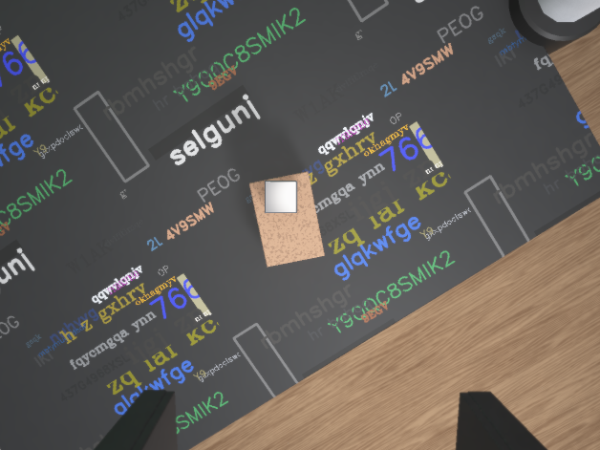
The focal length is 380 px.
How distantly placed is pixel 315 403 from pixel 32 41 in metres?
1.008

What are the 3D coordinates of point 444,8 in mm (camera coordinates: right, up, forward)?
(143, 214, 378)

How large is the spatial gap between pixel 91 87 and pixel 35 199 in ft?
0.429

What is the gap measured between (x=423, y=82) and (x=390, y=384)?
895mm

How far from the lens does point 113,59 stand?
15.27 inches

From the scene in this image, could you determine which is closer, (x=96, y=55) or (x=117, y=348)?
(x=96, y=55)

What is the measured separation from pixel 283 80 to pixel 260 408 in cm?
94.9

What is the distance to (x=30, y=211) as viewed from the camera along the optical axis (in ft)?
1.329

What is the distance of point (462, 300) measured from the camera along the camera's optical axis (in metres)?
1.026

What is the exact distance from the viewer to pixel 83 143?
0.397 metres

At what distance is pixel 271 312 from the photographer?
413 mm

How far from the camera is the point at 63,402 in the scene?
0.427 m

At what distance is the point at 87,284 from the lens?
16.24 inches

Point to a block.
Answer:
(281, 196)

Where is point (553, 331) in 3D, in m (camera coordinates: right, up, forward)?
(0.685, -0.287, 1.032)

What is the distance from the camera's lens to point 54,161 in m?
0.399

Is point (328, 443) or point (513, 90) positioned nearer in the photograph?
point (513, 90)

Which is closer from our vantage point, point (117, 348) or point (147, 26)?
point (147, 26)

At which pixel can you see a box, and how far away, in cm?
[289, 228], 36.0 cm
